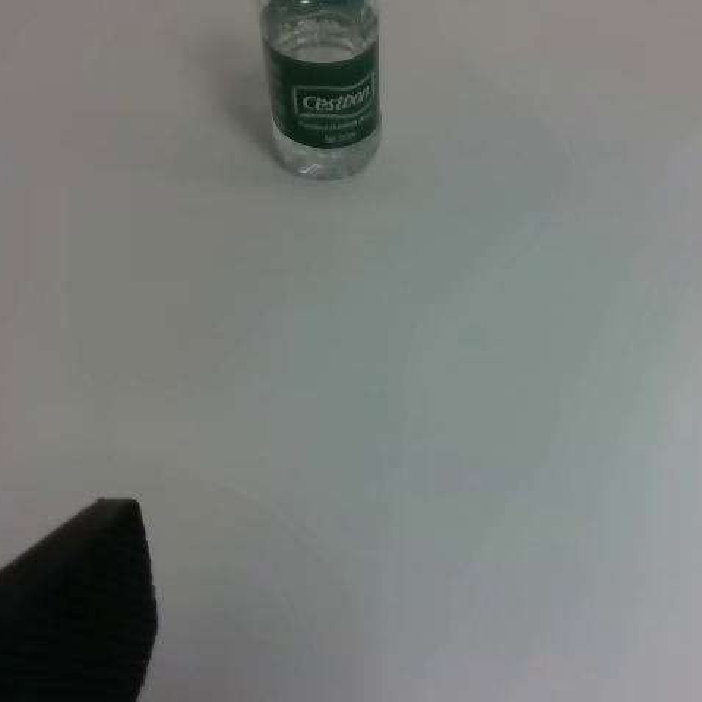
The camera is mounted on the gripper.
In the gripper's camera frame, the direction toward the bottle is up.
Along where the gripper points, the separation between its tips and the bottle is 33 centimeters.
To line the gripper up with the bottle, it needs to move 6 centimeters to the left.
